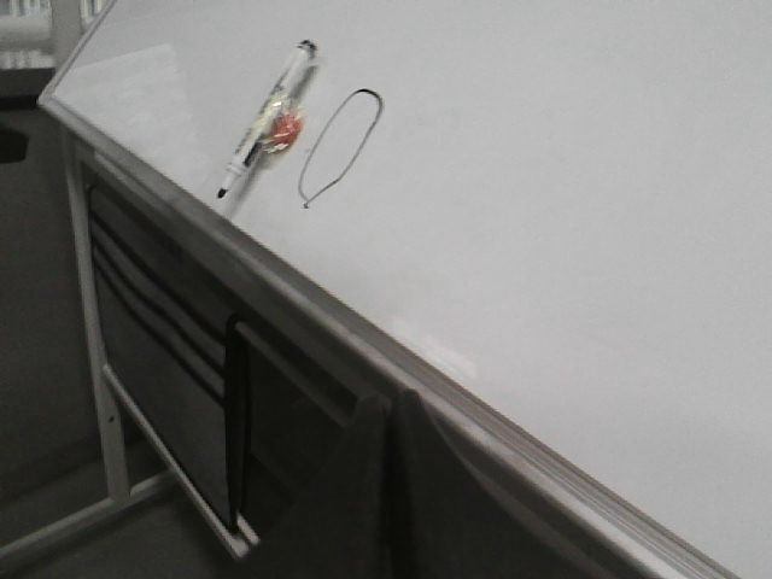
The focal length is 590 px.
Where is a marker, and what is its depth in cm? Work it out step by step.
Position in the image: (253, 144)
Endpoints: (221, 197), (313, 42)
Span in the image = sqrt((313 - 221)^2 + (197 - 42)^2) = 180 px
Real span ≈ 13.9 cm
Distance = focal length * real span / span in the image = 590 * 13.9 / 180 = 45.6 cm
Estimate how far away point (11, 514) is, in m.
1.20
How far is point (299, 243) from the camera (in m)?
0.41
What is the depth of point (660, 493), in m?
0.24
